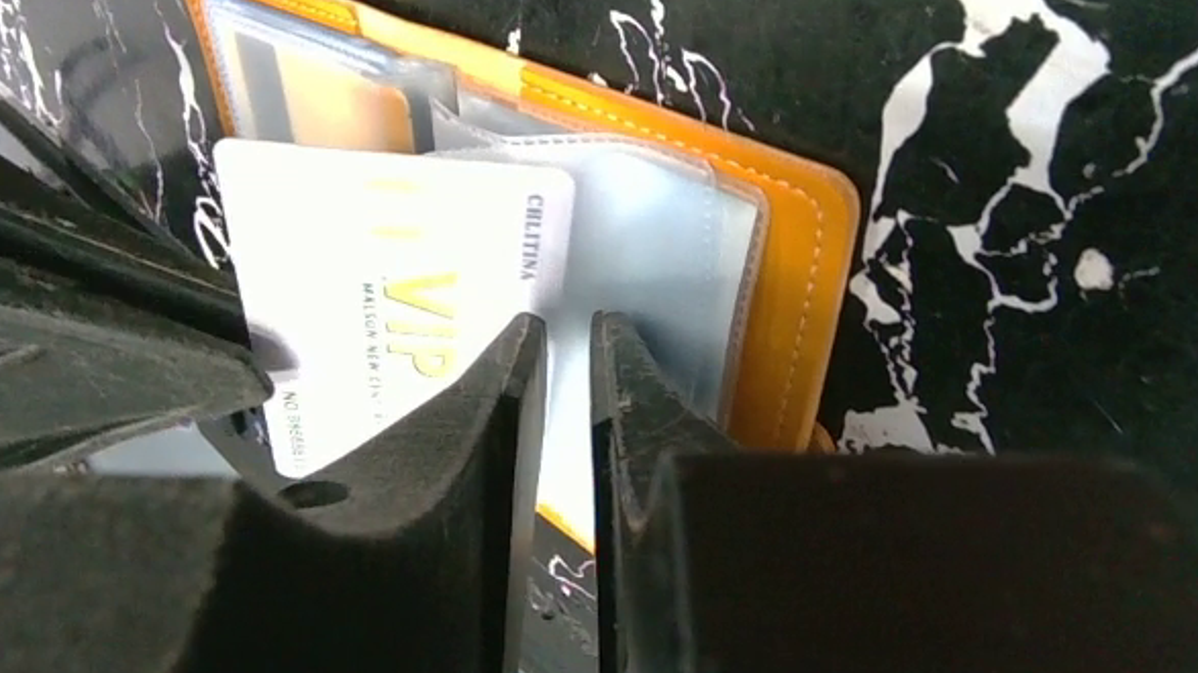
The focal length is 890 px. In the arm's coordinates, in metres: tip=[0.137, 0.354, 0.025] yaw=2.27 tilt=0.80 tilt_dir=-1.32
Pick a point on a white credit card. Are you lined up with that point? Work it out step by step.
White credit card: pixel (394, 247)
Going straight down, the gripper lands at: (582, 319)
Offset right in the picture ≈ -0.022 m
Offset up in the picture ≈ 0.014 m
Picture right, in the arm's axes = (cos(yaw), sin(yaw)) = (cos(2.27), sin(2.27)) = (-0.644, 0.765)
Picture up, in the arm's axes = (-sin(yaw), cos(yaw)) = (-0.765, -0.644)
Move = offset right × picture right + offset up × picture up = -0.022 × (-0.644, 0.765) + 0.014 × (-0.765, -0.644) = (0.003, -0.026) m
New position = tip + move = (0.137, 0.354) + (0.003, -0.026) = (0.140, 0.328) m
Length of the move = √(0.003² + (-0.026)²) = 0.026 m
Lined up (within 0.02 m)? 0.026 ≥ 0.02, so no
